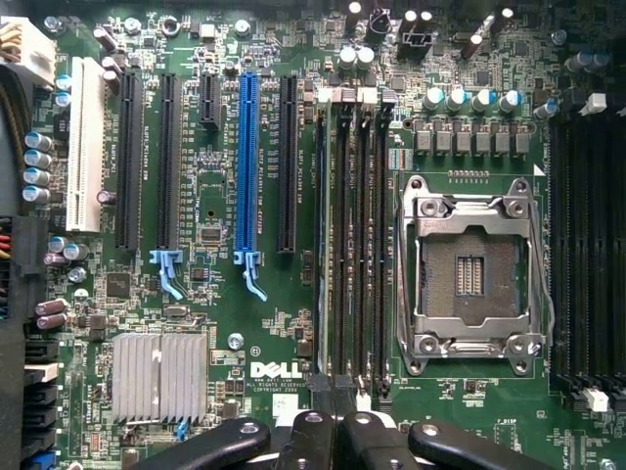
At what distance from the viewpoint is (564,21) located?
0.21 m

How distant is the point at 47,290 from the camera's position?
0.651 ft

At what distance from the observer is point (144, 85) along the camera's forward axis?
20.4 cm

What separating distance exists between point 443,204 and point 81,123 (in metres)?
0.19

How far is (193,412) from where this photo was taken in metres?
0.19

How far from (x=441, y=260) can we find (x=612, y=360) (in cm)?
10.5

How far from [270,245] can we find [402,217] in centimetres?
7.0

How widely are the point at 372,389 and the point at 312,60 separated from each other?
0.574ft

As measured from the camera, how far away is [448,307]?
199 millimetres

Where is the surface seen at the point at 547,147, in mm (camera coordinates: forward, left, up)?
(206, -127, 50)

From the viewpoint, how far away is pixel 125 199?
0.635 feet

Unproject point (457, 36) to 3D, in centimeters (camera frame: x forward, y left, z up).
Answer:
(20.4, -7.8, 10.9)

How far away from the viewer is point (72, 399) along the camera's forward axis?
0.20 m

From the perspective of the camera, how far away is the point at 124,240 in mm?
192

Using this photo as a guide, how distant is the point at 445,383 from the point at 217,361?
0.12 metres

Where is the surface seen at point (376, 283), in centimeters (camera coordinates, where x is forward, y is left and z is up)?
(19.9, -3.3, -2.3)

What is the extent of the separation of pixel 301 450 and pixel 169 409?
0.13 meters

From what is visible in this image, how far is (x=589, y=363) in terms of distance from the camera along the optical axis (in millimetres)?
200
